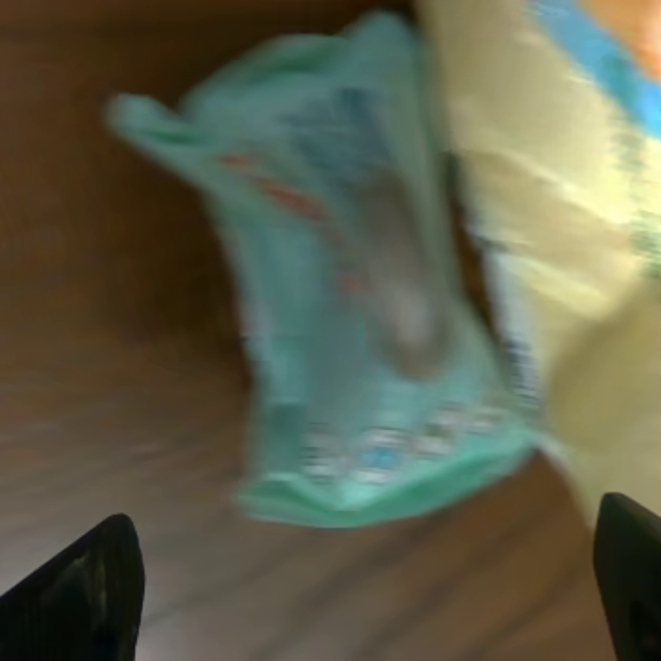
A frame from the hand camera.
In the gripper's forward direction, the gap from the tips to the teal packet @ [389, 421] measures 4.8 centimetres.
The lateral shift required before the jaws line up with the teal packet is 0.8 centimetres to the right.
